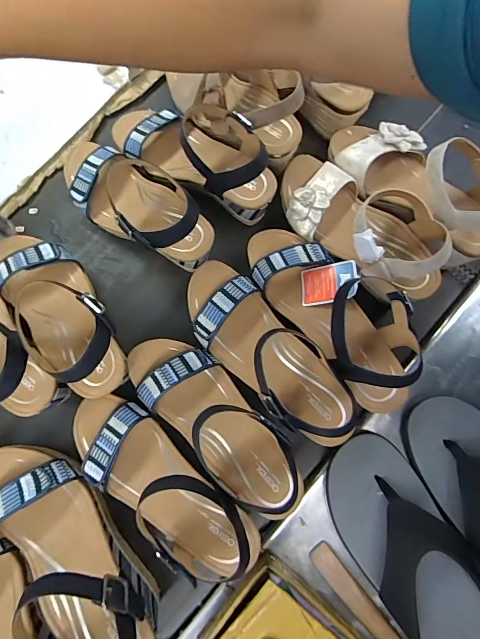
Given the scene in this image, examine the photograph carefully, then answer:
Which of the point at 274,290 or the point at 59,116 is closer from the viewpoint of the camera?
the point at 274,290

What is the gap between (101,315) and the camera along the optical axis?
386mm

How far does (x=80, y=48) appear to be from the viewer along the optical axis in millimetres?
245

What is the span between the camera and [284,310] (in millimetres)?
465

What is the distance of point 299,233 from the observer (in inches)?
18.64

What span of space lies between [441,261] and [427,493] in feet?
0.808

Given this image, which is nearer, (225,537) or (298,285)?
(225,537)

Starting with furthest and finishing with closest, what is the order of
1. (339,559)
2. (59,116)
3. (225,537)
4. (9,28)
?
(59,116)
(339,559)
(225,537)
(9,28)

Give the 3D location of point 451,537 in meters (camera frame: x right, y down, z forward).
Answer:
(0.203, 0.209, 0.366)

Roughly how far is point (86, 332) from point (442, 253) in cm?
38.0

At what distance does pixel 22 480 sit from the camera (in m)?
0.395

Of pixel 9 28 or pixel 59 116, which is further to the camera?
pixel 59 116

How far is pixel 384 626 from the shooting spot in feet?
1.287

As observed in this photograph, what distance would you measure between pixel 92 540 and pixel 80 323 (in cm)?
22.7

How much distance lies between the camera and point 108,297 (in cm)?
50.6

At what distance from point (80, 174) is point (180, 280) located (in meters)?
0.180

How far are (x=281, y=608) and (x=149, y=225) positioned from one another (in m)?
0.423

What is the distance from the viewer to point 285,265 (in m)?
0.436

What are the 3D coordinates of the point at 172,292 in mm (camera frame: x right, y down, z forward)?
(-90, -36, 506)

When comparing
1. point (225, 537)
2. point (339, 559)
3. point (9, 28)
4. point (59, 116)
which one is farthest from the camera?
point (59, 116)

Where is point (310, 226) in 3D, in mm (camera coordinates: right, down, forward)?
(86, -113, 465)

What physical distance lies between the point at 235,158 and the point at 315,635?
1.678 feet

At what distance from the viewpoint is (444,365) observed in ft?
1.521
